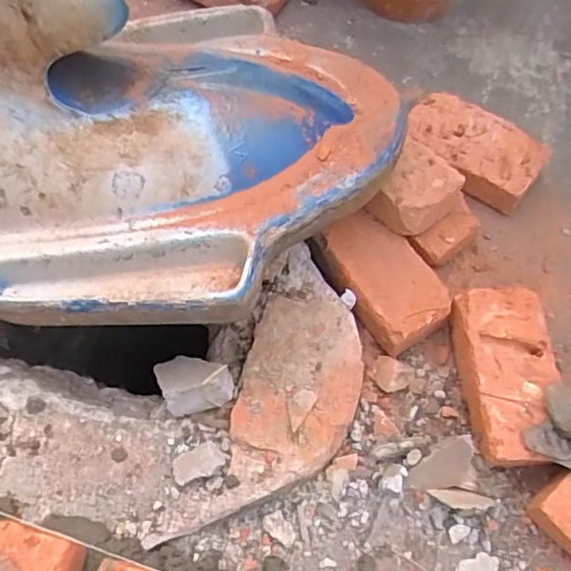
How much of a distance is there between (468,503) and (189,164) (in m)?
0.368

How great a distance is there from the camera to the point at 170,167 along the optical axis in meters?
0.465

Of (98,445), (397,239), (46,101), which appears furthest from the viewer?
(397,239)

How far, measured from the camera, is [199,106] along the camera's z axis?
0.469 metres

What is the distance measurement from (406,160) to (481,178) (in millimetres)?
100

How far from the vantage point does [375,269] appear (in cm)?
54.3

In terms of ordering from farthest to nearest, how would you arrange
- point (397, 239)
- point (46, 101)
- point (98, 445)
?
1. point (397, 239)
2. point (98, 445)
3. point (46, 101)

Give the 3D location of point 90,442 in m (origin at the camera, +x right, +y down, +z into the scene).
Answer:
(-0.179, 0.144, 0.510)

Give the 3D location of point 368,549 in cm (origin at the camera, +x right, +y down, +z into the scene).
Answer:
(7.1, 22.7, 47.3)

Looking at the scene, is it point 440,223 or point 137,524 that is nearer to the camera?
point 137,524

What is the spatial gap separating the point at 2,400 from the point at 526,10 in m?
0.852

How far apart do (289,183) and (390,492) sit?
0.283 metres

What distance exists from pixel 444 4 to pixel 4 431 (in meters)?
0.761

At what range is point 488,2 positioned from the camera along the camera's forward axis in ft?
2.686

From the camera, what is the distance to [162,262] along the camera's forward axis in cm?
47.0

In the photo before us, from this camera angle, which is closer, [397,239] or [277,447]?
[277,447]

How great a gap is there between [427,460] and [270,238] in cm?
23.2

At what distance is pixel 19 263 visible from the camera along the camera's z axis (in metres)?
0.469

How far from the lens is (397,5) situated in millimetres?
776

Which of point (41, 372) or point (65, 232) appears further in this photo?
point (41, 372)

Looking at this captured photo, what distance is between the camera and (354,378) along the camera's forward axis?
1.627 ft

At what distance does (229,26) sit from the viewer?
2.132 ft

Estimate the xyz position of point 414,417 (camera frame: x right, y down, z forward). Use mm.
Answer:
(123, 126, 525)
